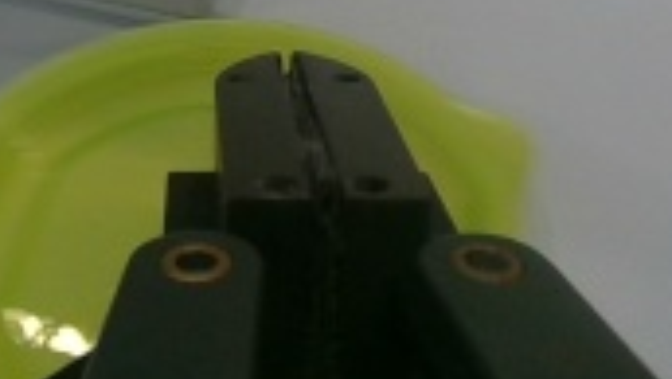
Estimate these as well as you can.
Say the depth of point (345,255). I'd estimate 8.0 cm.
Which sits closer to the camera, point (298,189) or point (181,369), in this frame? The closer one is point (181,369).
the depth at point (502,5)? 25.6 cm from the camera.
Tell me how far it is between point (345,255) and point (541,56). About 18.1 cm, straight-line.
